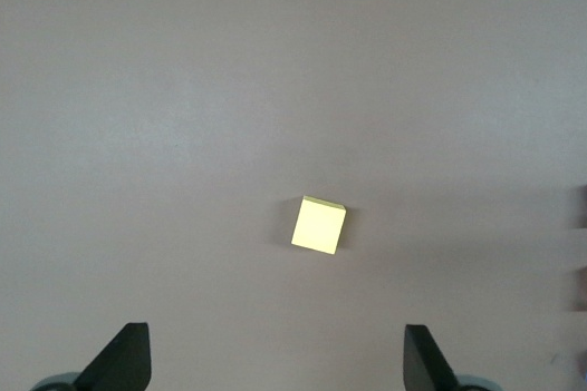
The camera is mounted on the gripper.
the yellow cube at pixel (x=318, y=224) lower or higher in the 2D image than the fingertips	higher
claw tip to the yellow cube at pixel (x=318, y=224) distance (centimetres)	42
